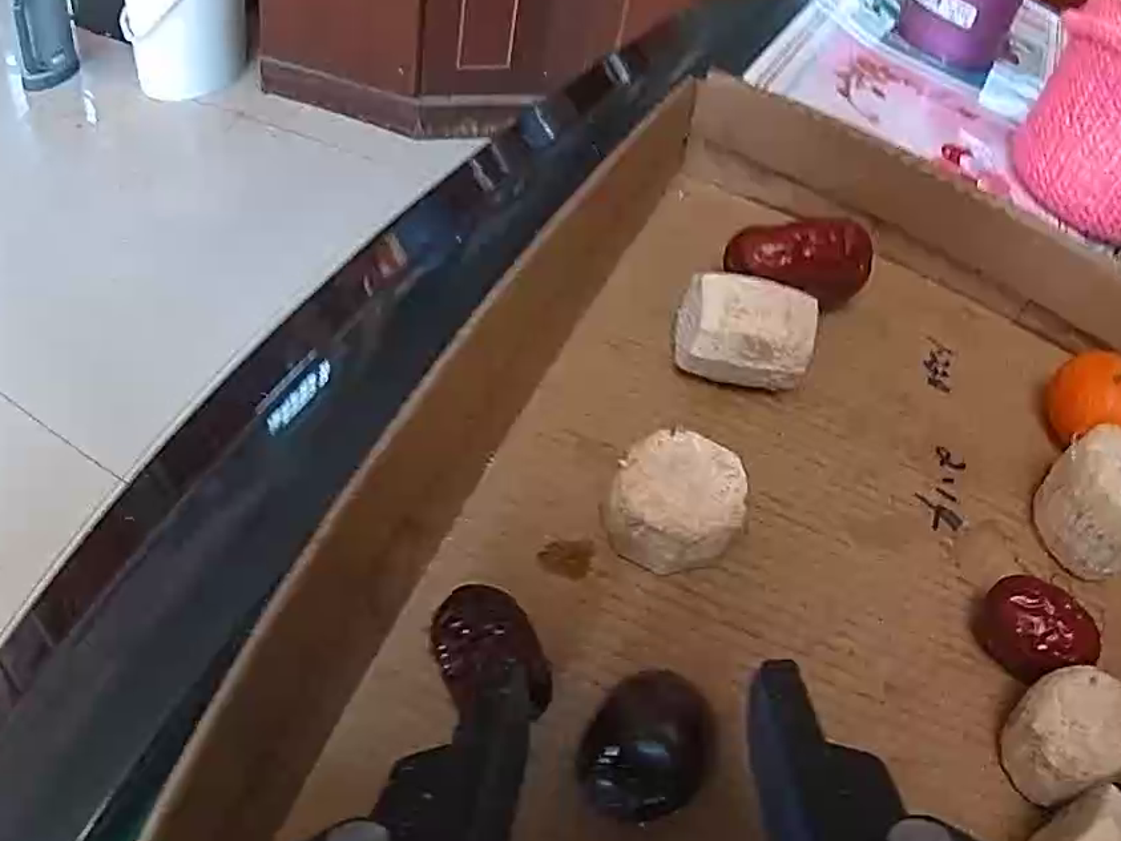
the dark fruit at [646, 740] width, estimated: 0.022 m.
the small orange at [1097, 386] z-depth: 0.209 m.
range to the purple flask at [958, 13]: 0.379 m.
